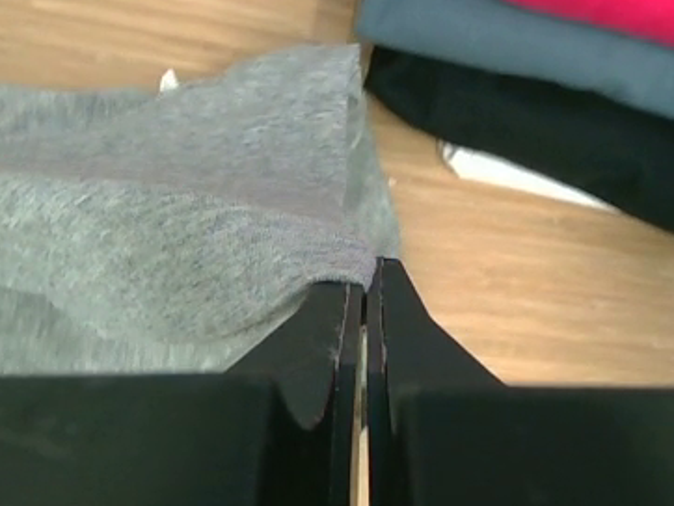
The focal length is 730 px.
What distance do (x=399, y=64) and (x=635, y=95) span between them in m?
0.113

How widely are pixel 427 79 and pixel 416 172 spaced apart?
0.053 m

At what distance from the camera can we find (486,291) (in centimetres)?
37.6

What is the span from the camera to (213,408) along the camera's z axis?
35 mm

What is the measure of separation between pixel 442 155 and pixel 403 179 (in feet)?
0.080

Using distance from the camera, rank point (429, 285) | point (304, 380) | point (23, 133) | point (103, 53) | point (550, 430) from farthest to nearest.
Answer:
1. point (429, 285)
2. point (103, 53)
3. point (23, 133)
4. point (304, 380)
5. point (550, 430)

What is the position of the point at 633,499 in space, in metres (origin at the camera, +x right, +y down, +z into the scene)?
(0.013, 0.011, 0.031)

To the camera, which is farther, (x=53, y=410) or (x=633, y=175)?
(x=633, y=175)

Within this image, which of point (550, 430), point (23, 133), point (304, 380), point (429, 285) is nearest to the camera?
point (550, 430)

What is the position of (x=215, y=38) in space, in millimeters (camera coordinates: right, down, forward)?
(-60, -106, 354)

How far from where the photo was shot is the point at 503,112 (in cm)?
34.0

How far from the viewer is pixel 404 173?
0.372 metres

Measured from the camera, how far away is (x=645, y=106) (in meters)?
0.339

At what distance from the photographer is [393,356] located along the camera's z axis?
93mm

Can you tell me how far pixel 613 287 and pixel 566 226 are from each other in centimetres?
4.3

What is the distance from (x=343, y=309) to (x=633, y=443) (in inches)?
3.17

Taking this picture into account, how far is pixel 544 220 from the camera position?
0.390 metres

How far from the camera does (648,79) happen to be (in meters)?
0.325

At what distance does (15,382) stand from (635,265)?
0.409m

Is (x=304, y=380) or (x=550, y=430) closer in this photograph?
(x=550, y=430)

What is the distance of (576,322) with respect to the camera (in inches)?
15.27

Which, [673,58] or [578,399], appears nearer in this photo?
[578,399]

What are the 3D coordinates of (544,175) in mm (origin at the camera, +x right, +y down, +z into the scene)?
(107, -40, 368)
